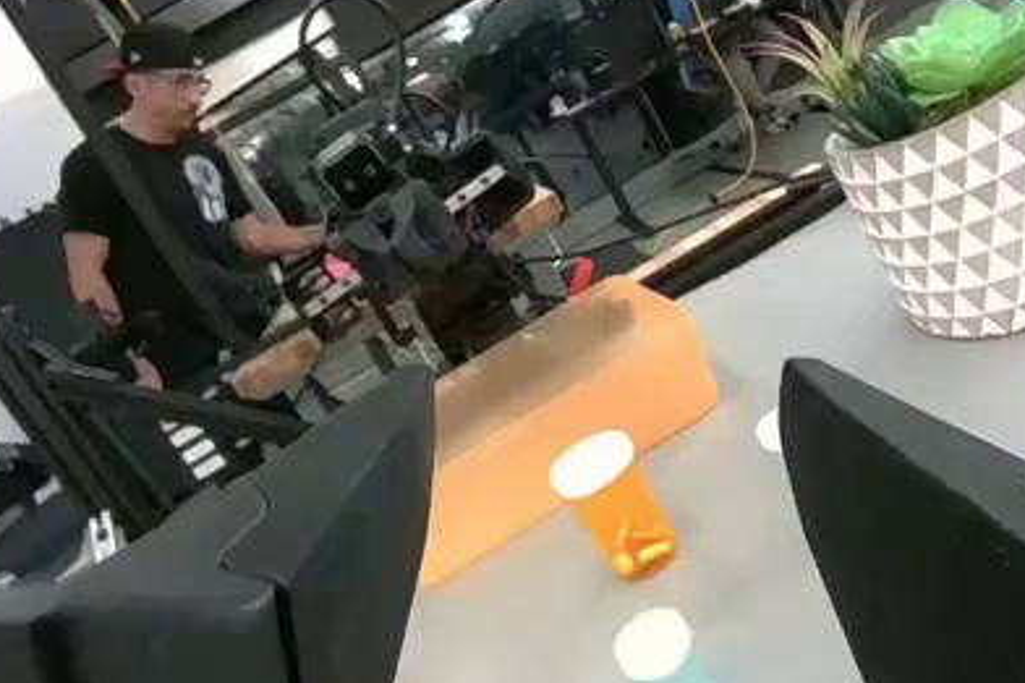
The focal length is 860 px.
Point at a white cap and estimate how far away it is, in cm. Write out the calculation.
Position in the image: (597, 459)
Edges: (552, 484), (632, 445)
Size in pixels = √((632 − 552)² + (484 − 445)²) = 89 px
Real size ≈ 4.5 cm
Depth = focal length × real size / size in pixels = 860 × 4.5 / 89 = 43.5 cm
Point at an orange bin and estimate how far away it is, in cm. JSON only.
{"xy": [605, 370], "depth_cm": 53.1}
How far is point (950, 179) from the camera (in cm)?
43.0
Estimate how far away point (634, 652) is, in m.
0.37
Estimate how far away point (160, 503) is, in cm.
76.9
